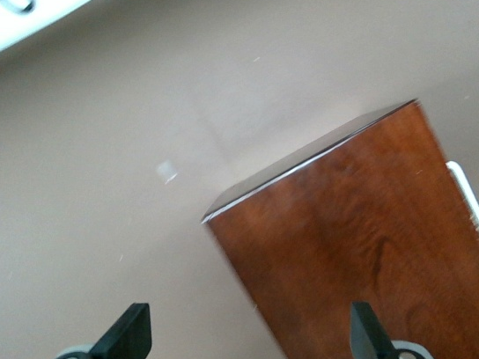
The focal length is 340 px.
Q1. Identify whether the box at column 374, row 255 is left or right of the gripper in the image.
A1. right

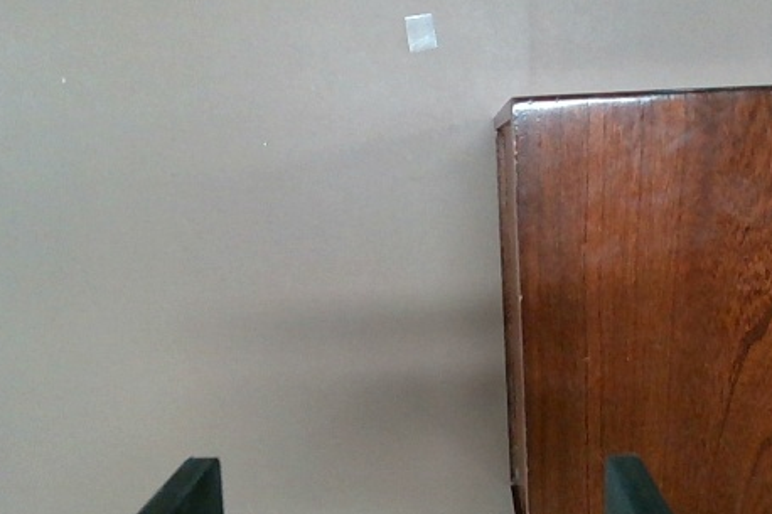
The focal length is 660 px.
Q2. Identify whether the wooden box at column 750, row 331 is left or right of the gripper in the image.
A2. right

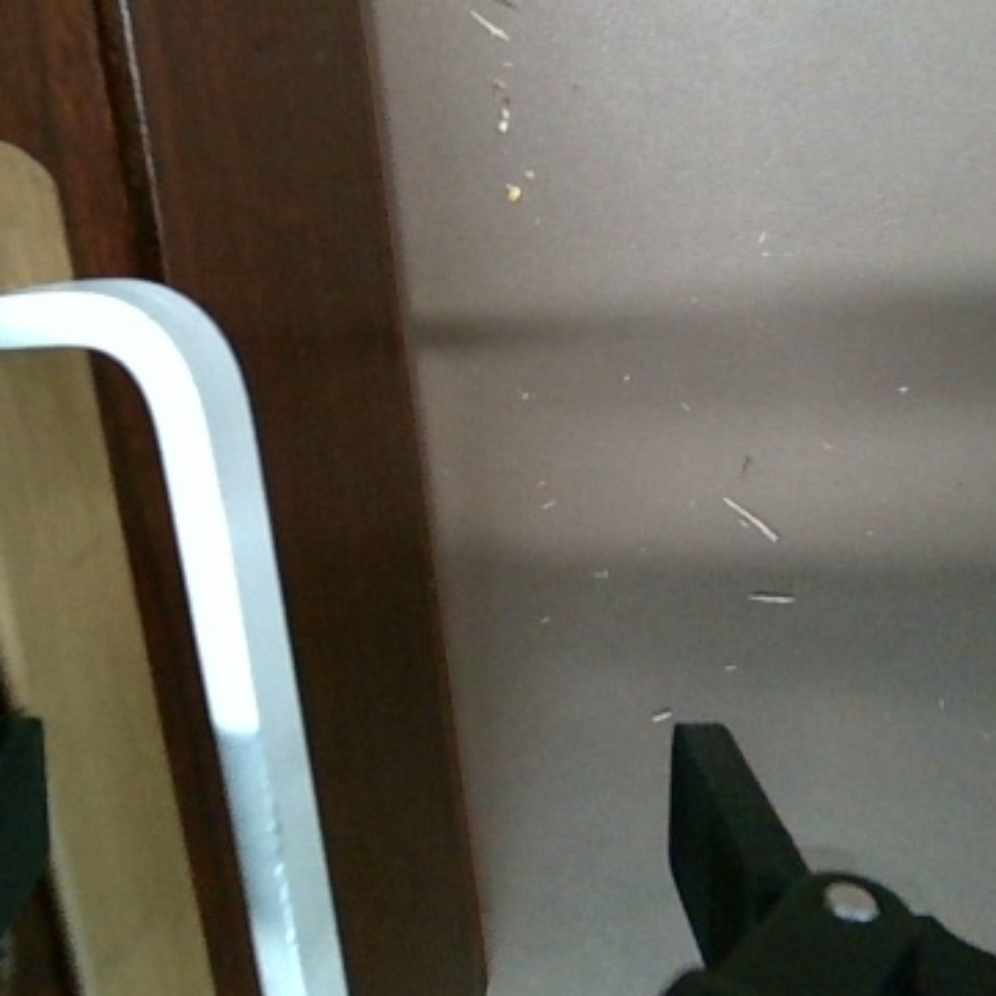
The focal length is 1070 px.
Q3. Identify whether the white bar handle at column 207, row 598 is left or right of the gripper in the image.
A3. left

